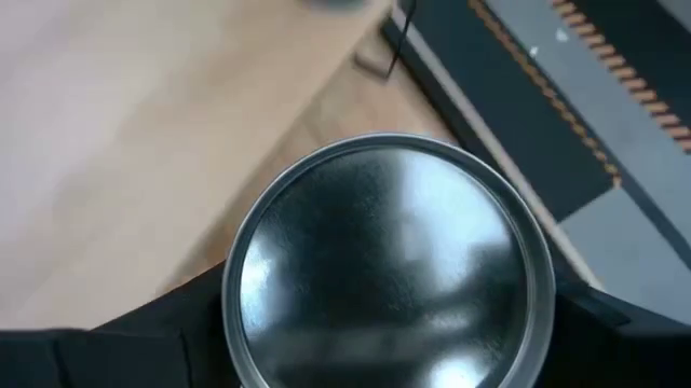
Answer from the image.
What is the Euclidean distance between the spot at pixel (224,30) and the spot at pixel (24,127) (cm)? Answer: About 12.1 centimeters, straight-line.
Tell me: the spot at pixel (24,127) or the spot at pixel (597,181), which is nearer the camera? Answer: That's the spot at pixel (24,127).
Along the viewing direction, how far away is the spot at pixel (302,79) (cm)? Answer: Roughly 21.0 centimeters from the viewpoint.
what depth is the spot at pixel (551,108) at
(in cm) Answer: 140.5 centimeters from the camera.
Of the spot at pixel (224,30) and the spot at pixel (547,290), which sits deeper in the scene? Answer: I think the spot at pixel (224,30).
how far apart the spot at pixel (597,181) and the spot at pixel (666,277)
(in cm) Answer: It comes to 40.7 centimeters.
